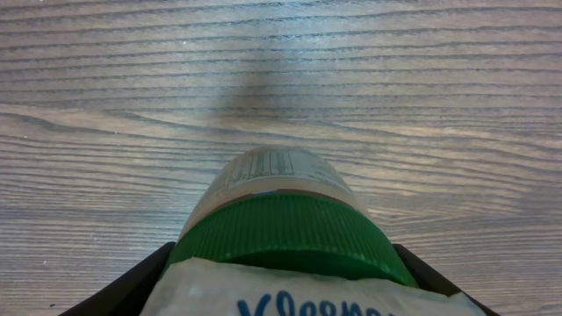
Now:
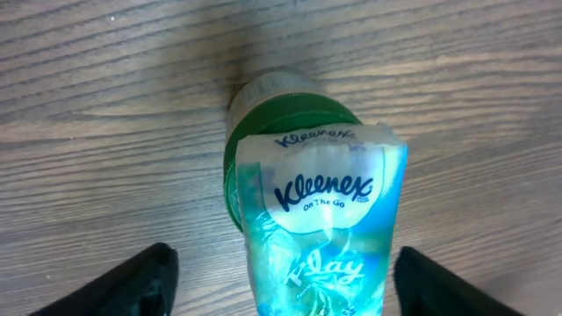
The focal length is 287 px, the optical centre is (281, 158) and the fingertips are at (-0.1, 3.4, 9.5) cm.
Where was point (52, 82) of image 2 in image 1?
[118, 82]
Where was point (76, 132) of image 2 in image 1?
[122, 128]
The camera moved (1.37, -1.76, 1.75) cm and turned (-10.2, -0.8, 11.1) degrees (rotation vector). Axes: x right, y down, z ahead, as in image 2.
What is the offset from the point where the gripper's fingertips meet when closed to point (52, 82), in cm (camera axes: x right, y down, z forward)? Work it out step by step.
Same point in image 1: (118, 82)
Lens distortion: small
Without the rotation = (118, 82) rotated by (10.2, 0.8, -11.1) degrees = (97, 60)
Parallax in x = 97 - 52 = 45 px
Pixels from centre = 97 - 281 = -184 px
Depth = (focal length * move right - pixels from centre * move ahead) / parallax = (287 * 1.37 - (-184) * 1.75) / 45 = (393.19 - (-322)) / 45 = 715.19 / 45 = 15.9 cm
Right of the camera ≈ -12.9 cm
Down from the camera ≈ -4.3 cm
From the fingertips = (right, down, depth) - fingertips = (-12.9, -4.3, 15.9) - (-0.1, 3.4, 9.5) = (-12.8, -7.7, 6.4) cm
Between the fingers? no
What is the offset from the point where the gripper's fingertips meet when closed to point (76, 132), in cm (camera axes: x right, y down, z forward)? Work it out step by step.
Same point in image 1: (122, 128)
Lens distortion: small
Without the rotation = (122, 128) rotated by (10.2, 0.8, -11.1) degrees = (115, 108)
Parallax in x = 115 - 76 = 39 px
Pixels from centre = 115 - 281 = -166 px
Depth = (focal length * move right - pixels from centre * move ahead) / parallax = (287 * 1.37 - (-166) * 1.75) / 39 = (393.19 - (-290.5)) / 39 = 683.69 / 39 = 17.5 cm
Right of the camera ≈ -12.7 cm
Down from the camera ≈ -1.6 cm
From the fingertips = (right, down, depth) - fingertips = (-12.7, -1.6, 17.5) - (-0.1, 3.4, 9.5) = (-12.6, -5.0, 8.0) cm
Between the fingers? no
